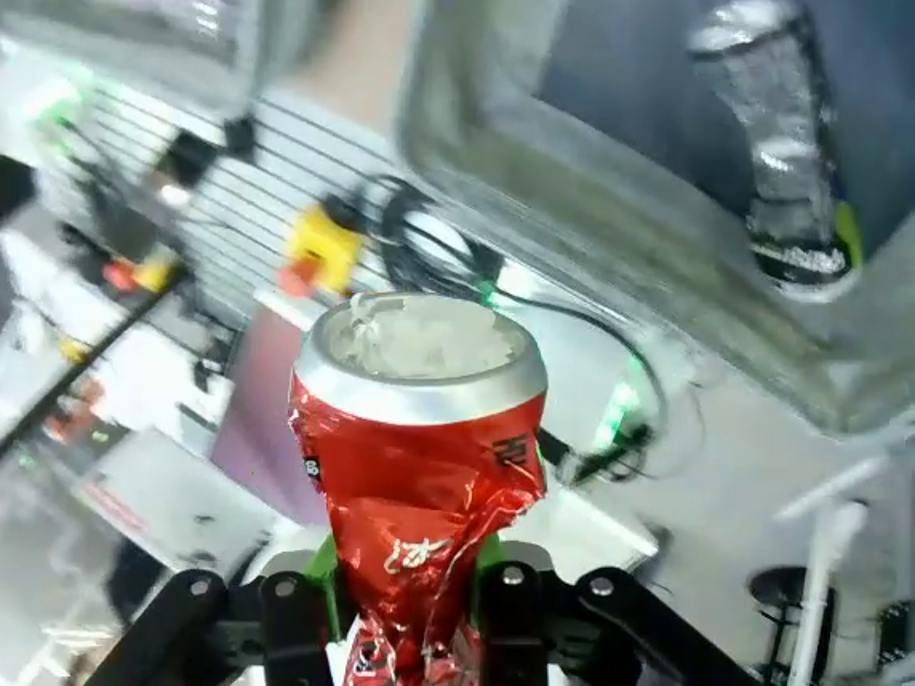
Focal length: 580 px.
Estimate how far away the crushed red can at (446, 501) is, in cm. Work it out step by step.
Actual size ≈ 4.2 cm
Edge pixels: (327, 501), (536, 501)
Size in pixels = 536 − 327 = 209 px
Distance from the camera = focal length × actual size ÷ size in pixels = 580 × 4.2 ÷ 209 = 11.7 cm
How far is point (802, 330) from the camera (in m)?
0.248
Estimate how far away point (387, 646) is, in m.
0.116
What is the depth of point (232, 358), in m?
0.822
